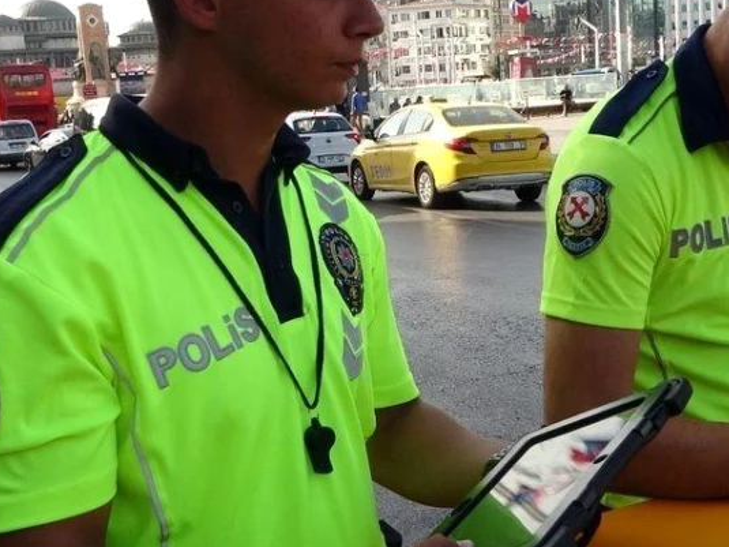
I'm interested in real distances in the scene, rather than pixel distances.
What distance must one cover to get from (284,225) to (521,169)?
14.2 m

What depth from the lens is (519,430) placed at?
5.51m

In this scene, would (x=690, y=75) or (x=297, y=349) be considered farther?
(x=690, y=75)

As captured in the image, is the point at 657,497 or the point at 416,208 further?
the point at 416,208

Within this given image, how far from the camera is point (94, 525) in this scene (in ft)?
4.03

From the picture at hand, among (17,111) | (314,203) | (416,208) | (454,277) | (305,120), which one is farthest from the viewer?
(17,111)

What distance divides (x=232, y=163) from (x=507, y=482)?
1.72 feet

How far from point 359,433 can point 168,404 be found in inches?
12.7

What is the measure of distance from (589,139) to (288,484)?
0.76 meters

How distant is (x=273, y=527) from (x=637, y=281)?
0.66 meters

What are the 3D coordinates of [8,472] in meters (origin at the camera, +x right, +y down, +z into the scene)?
(-0.36, 0.20, 1.20)

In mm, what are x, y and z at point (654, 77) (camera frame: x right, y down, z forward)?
(472, -319, 1873)

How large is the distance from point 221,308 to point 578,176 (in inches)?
25.5

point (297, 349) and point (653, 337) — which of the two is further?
point (653, 337)

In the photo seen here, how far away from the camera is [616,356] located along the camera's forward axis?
1.67m

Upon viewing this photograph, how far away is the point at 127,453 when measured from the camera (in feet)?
4.16

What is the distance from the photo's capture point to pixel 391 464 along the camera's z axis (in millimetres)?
1727

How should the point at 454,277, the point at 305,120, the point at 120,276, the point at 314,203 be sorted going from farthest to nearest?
the point at 305,120 → the point at 454,277 → the point at 314,203 → the point at 120,276

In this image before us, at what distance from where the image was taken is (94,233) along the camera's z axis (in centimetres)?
127

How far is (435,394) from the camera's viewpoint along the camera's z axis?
6336 mm

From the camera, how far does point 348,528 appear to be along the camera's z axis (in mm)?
1422

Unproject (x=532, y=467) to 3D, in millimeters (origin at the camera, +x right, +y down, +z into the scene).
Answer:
(209, 241, 1440)

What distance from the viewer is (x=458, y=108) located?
16246 millimetres
